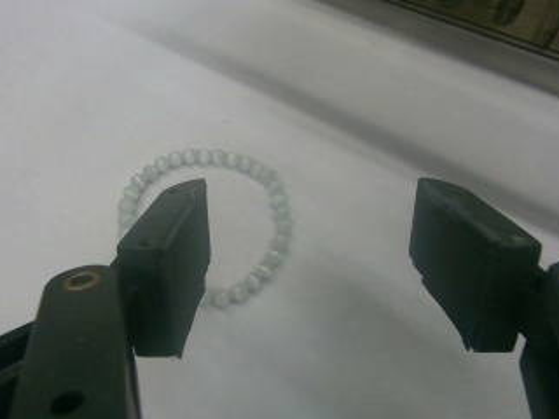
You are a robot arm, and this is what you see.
What depth would a depth sensor at the camera report for the surface at (11, 362)?
1. 19.7 centimetres
2. 13.6 centimetres
3. 6.4 centimetres
4. 9.3 centimetres
Answer: 3. 6.4 centimetres
how far away is the surface at (392, 103) from the camera in this shot
1. 16.8 centimetres
2. 10.0 centimetres
Answer: 1. 16.8 centimetres
Is the surface at (379, 98) more than 12 centimetres from where the picture was taken?
1. Yes
2. No
Answer: 1. Yes
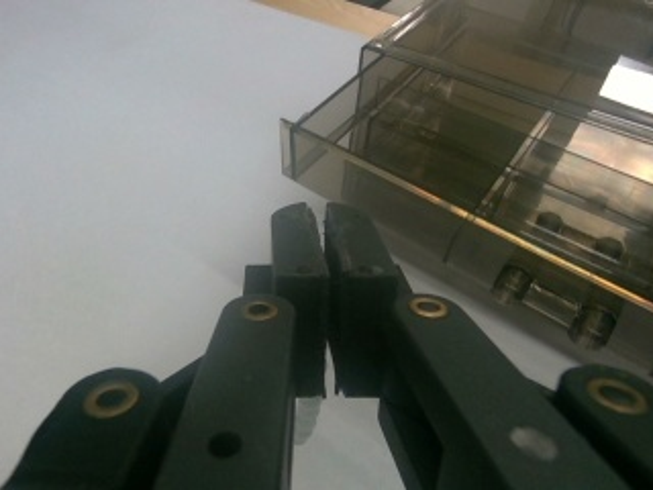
What depth would a depth sensor at the camera report for the surface at (25, 184)?
1. 13.3 centimetres
2. 27.5 centimetres
Answer: 2. 27.5 centimetres
how far away is the surface at (290, 241) from the camera in this shot
1. 9.2 centimetres
2. 20.1 centimetres
Answer: 1. 9.2 centimetres
Is the surface at (103, 278) more than 10 centimetres from where the picture was taken?
1. No
2. Yes
Answer: 2. Yes
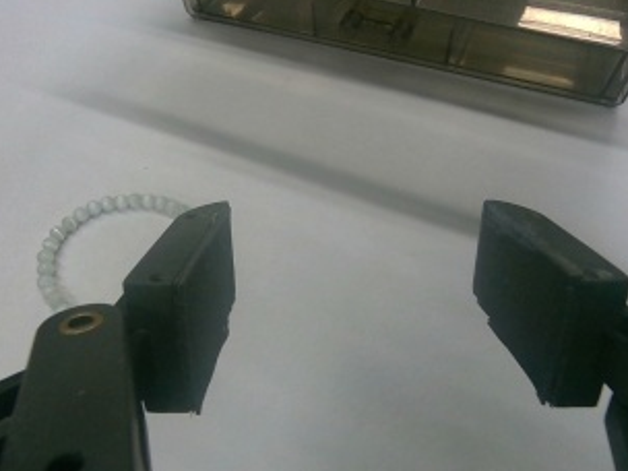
What depth would a depth sensor at the camera report for the surface at (253, 58)?
1. 80.1 centimetres
2. 24.2 centimetres
3. 13.3 centimetres
4. 44.1 centimetres
Answer: 2. 24.2 centimetres
how far away is the surface at (50, 232) from the camera in this shot
1. 18.5 centimetres
2. 11.5 centimetres
3. 29.9 centimetres
Answer: 1. 18.5 centimetres
Is the surface at (44, 21) more than 40 centimetres from where the picture was taken?
1. Yes
2. No
Answer: 2. No
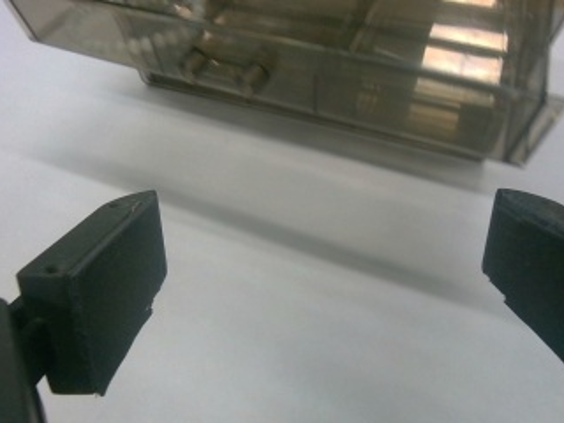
What depth would a depth sensor at the camera report for the surface at (134, 92)?
1. 8.1 centimetres
2. 27.5 centimetres
3. 14.9 centimetres
4. 50.7 centimetres
Answer: 2. 27.5 centimetres
how far away is the surface at (295, 43) from the camera in this shot
1. 7.5 centimetres
2. 23.5 centimetres
3. 4.2 centimetres
4. 13.3 centimetres
Answer: 4. 13.3 centimetres
Is the surface at (254, 360) more than 10 centimetres from where the picture was taken?
1. Yes
2. No
Answer: 1. Yes
